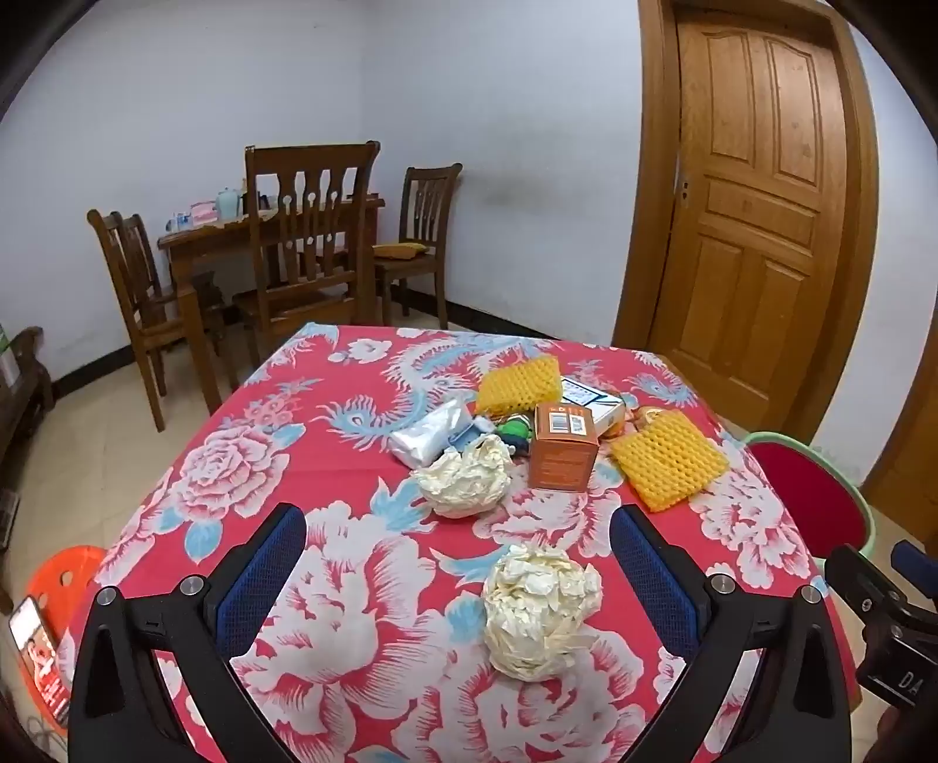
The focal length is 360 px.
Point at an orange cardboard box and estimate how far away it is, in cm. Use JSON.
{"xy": [564, 444], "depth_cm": 23.6}
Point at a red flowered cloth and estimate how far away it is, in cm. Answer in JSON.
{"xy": [366, 663], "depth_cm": 14.6}
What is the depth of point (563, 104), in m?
1.130
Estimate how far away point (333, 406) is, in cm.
34.2
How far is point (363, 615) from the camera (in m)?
0.170
